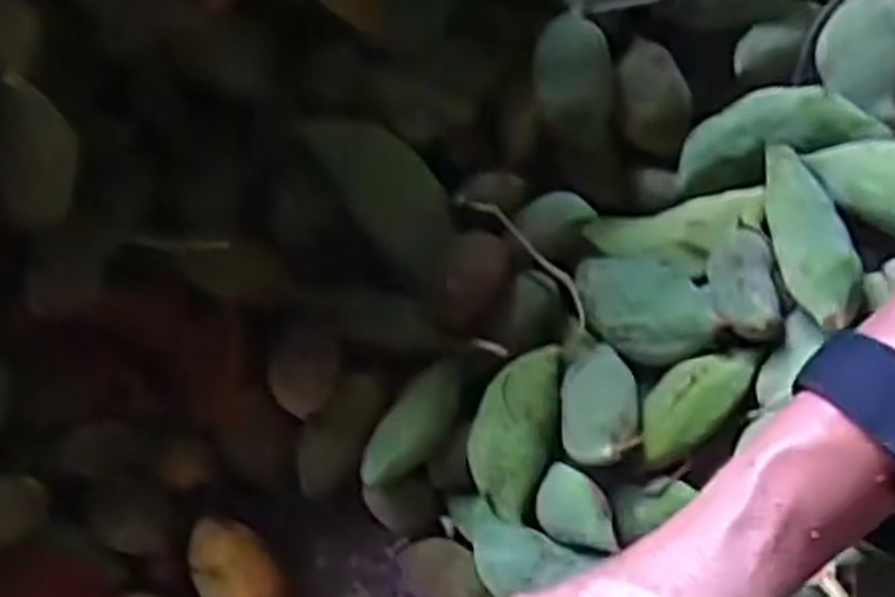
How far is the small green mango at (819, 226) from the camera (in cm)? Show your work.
Endpoints: (769, 144), (845, 327)
True size ~ 8.6 cm
Apparent size = sqrt((845 - 769)**2 + (327 - 144)**2) = 198 px
Focal length ~ 890 px
Distance = focal length * true size / apparent size = 890 * 8.6 / 198 = 38.7 cm
